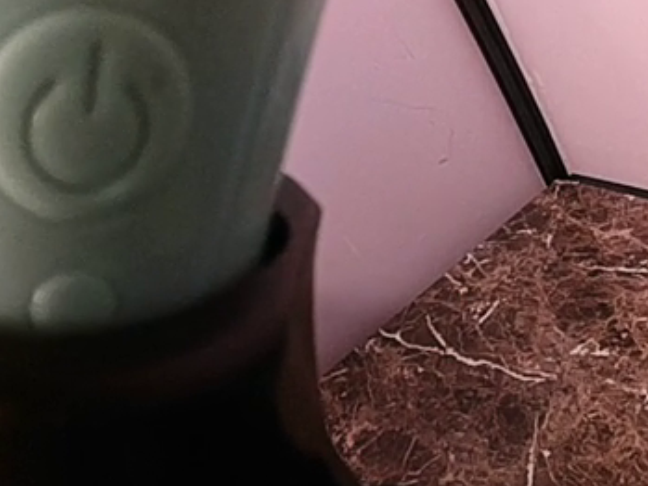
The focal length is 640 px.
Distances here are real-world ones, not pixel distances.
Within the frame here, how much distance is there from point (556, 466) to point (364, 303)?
423 mm

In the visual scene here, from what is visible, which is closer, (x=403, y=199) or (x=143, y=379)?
(x=143, y=379)

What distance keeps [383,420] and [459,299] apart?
194 mm

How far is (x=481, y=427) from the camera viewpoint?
59.3cm

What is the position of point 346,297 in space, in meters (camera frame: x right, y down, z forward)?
(0.031, 0.075, 0.873)

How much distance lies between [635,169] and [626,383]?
1.168 feet

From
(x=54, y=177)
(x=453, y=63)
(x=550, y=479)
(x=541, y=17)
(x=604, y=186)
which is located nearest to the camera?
(x=54, y=177)

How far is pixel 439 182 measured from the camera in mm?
889

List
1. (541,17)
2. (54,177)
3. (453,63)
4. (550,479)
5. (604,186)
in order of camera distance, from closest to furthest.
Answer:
1. (54,177)
2. (550,479)
3. (541,17)
4. (604,186)
5. (453,63)

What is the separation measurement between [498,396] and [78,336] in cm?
61.5

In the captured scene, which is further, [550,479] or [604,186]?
[604,186]

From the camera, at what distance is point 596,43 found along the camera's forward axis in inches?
26.88

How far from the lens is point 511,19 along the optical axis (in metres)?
0.800

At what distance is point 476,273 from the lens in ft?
2.677

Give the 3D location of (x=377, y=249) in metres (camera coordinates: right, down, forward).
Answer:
(0.074, 0.009, 0.876)

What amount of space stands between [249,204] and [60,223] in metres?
0.016

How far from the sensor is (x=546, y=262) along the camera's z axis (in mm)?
746

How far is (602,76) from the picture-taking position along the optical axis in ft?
2.339

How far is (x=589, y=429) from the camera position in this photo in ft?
1.677

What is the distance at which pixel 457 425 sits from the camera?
0.611m

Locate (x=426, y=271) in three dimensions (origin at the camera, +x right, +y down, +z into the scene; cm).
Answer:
(14.8, 4.2, 91.3)

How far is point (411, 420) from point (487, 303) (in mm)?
183

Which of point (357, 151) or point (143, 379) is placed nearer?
point (143, 379)
